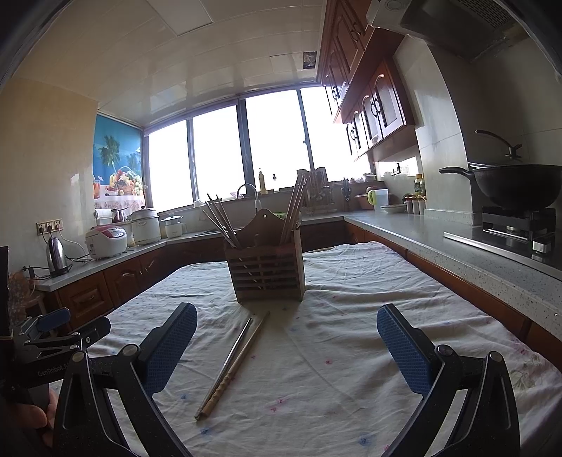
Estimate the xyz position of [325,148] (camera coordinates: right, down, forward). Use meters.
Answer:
(0.390, -0.888, 1.921)

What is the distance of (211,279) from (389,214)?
97.3 centimetres

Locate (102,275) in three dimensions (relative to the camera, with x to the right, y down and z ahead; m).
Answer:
(-0.981, 0.184, 0.840)

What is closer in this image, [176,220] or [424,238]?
[424,238]

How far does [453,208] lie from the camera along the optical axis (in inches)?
24.23

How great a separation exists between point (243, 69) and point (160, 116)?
1157 mm

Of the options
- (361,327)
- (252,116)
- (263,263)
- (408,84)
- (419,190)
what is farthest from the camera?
(252,116)

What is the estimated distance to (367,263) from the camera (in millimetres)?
525

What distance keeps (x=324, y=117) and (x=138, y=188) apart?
2.11 metres

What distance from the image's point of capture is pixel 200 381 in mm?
196

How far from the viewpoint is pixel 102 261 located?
937mm

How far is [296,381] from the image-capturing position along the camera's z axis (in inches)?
7.46

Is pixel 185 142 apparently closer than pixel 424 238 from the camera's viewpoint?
No

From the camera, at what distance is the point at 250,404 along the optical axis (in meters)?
0.16

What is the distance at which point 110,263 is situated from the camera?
908 mm

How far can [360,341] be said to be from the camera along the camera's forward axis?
0.24m

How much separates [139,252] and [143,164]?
1468 millimetres
